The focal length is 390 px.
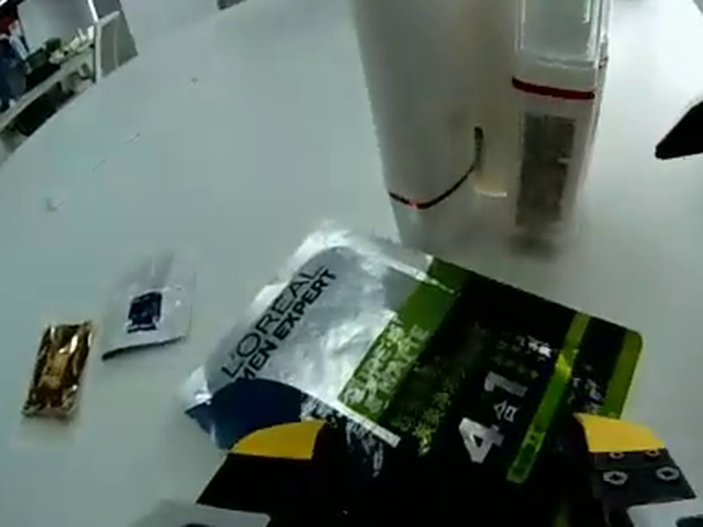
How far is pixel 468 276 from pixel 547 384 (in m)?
0.057

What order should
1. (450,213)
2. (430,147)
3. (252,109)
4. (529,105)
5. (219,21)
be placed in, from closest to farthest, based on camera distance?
(529,105) < (430,147) < (450,213) < (252,109) < (219,21)

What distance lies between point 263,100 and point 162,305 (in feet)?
0.736

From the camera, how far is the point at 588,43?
83mm

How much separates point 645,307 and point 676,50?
42.1cm

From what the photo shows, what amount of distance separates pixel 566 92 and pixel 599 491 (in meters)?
0.109

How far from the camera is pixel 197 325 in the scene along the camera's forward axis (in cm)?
18.1

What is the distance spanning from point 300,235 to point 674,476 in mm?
188

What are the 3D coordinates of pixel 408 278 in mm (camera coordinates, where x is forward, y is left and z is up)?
(165, -24, -6)

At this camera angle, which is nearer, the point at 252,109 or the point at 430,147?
the point at 430,147

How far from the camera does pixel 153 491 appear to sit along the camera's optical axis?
130 mm

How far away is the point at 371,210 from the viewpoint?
0.203 metres

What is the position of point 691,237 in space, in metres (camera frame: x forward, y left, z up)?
(0.142, -0.171, 0.011)

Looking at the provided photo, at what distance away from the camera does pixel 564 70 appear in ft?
0.294

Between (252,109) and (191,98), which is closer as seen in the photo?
(252,109)

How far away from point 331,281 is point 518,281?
82mm

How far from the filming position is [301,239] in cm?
20.1

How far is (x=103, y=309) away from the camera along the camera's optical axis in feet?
0.672

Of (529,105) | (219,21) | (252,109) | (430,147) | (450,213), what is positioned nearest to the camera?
(529,105)

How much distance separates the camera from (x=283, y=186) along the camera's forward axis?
236 mm

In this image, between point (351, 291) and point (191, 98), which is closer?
point (351, 291)

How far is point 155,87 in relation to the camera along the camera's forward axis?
0.493 m

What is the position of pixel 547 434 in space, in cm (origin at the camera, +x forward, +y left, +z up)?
(11.1, -6.4, -6.0)
